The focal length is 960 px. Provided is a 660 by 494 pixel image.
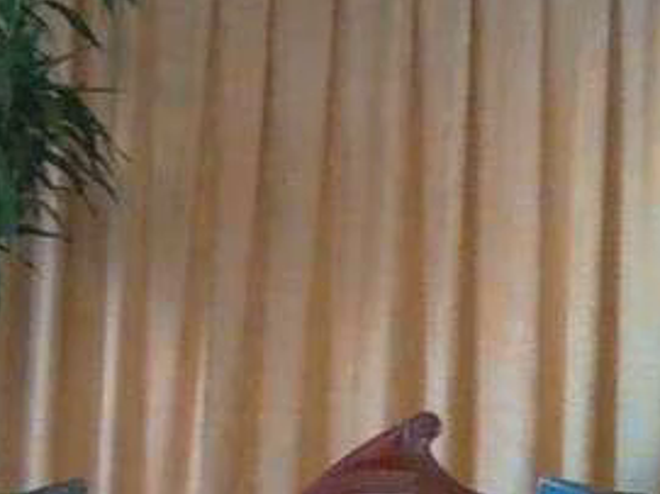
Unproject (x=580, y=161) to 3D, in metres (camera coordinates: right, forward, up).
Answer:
(0.629, 2.472, 0.214)

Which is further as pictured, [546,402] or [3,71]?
[546,402]

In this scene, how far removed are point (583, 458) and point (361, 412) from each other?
0.560 metres

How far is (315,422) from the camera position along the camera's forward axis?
2503mm

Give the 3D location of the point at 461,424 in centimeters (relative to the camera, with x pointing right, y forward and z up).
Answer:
(33.3, 246.3, -45.4)

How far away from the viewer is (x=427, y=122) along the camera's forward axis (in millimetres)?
2532

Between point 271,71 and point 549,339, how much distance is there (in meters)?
1.012

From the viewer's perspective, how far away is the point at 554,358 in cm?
243.7

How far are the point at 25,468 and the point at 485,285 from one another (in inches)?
52.17

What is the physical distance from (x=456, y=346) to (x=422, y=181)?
0.436 m

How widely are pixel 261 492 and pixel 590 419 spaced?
33.91 inches

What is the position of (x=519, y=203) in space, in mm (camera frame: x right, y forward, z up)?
(479, 2478, 111)

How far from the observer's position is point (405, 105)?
8.349 ft

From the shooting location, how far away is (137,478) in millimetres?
2547

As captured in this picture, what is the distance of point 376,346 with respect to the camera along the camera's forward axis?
2.483 metres

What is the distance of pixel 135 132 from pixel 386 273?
793mm

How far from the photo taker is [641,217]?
2.444 metres

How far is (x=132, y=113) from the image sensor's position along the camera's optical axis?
8.644 ft

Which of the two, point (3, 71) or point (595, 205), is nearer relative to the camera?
point (3, 71)

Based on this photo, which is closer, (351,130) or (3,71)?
(3,71)

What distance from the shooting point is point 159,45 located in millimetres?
2643
